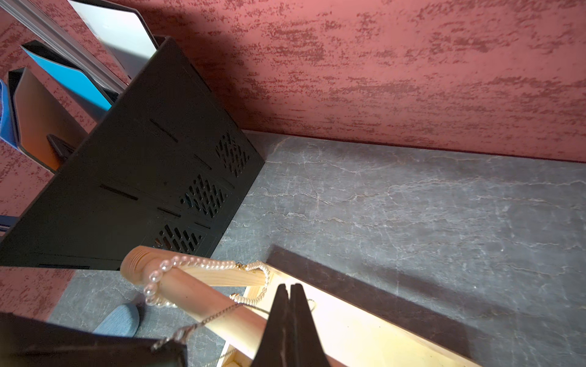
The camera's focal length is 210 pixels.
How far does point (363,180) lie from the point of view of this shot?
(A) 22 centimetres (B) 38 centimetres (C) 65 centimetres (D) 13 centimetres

B

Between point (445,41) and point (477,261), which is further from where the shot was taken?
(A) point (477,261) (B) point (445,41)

A

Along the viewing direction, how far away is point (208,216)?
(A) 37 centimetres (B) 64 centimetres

A

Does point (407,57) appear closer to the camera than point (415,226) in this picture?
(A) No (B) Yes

B

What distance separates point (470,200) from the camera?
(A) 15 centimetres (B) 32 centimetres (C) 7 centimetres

B

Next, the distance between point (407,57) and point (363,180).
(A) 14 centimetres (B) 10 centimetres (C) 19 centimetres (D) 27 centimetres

C

